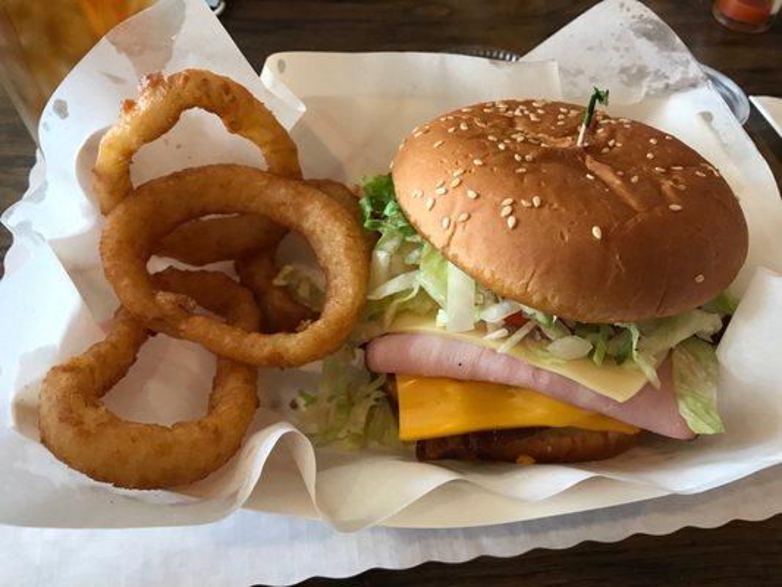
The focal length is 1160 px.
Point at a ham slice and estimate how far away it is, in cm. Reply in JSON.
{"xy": [525, 374], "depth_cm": 36.3}
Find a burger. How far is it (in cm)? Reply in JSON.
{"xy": [545, 285], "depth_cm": 34.5}
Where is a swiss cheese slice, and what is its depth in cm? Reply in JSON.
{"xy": [531, 354], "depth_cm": 36.2}
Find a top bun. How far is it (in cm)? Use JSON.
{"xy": [572, 209], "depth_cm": 34.9}
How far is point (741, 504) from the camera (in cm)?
35.4
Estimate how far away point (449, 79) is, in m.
0.429
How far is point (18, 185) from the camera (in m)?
0.432
